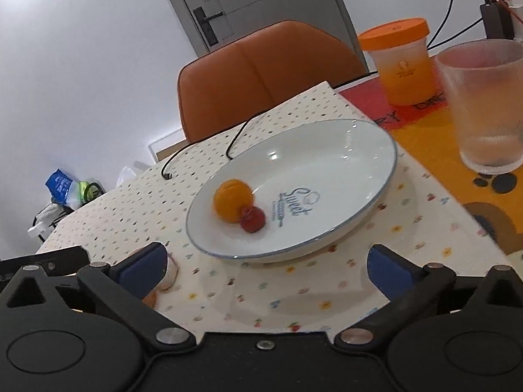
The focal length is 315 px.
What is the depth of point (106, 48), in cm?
155.4
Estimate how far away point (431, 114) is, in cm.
34.4
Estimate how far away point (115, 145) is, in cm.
179.6
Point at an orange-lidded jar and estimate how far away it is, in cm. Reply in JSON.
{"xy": [404, 65], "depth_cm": 35.9}
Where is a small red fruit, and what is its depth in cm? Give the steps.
Position in the image: (253, 217)
Endpoints: (247, 232), (258, 208)
Span in the image = sqrt((258 - 247)^2 + (232 - 208)^2) = 26 px
Real span: about 2.4 cm
Distance from the camera = focal length * real span / span in the image = 315 * 2.4 / 26 = 29.1 cm
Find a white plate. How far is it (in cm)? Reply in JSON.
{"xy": [345, 145], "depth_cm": 31.8}
